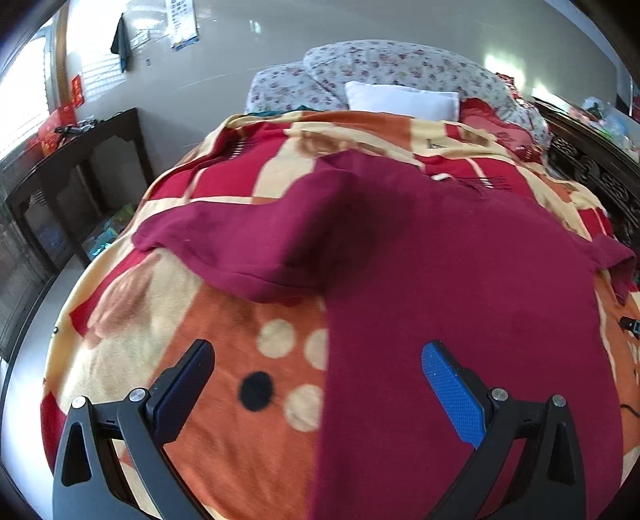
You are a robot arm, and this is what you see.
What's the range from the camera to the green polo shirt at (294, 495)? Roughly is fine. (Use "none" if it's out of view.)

none

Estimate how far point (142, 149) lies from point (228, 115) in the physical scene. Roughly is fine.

About 729 mm.

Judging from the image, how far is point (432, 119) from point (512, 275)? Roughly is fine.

About 681 mm.

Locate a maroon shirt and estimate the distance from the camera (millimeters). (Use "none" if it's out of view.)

(459, 280), 215 mm

